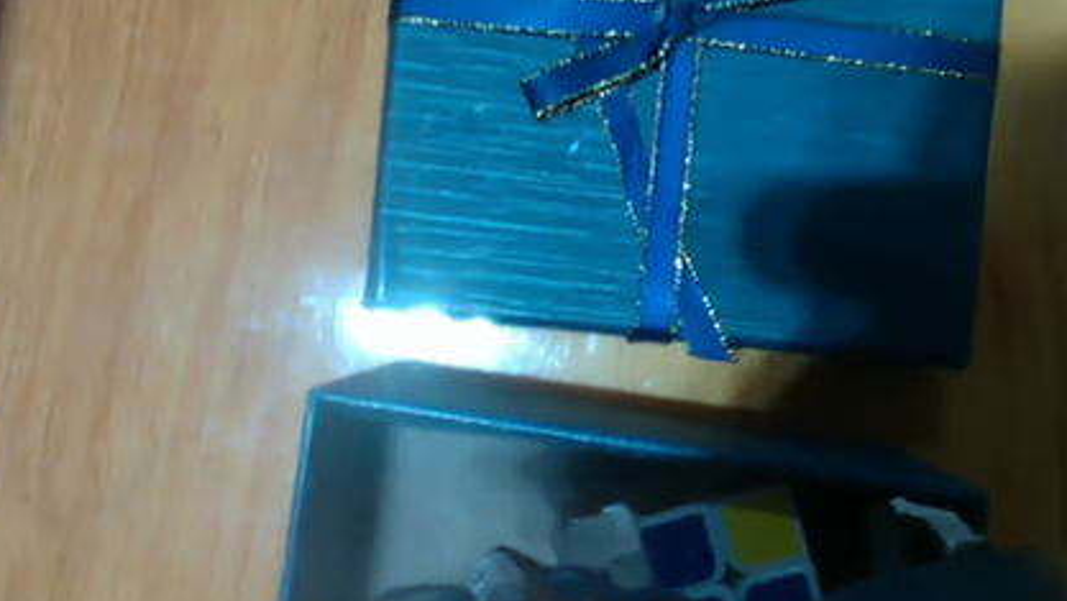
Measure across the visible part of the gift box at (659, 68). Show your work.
True size ≈ 14.8 cm
Endpoints: (393, 47), (992, 96)
Size in pixels = √((992 − 393)² + (96 − 47)²) = 601 px
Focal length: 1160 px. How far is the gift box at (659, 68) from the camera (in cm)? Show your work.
Distance from the camera = focal length × true size / size in pixels = 1160 × 14.8 / 601 = 28.6 cm
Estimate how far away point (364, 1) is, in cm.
32.2
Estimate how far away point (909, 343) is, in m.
0.285
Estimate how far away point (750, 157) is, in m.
0.286
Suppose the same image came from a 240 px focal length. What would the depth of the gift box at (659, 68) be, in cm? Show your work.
Distance from the camera = focal length × true size / size in pixels = 240 × 14.8 / 601 = 5.9 cm
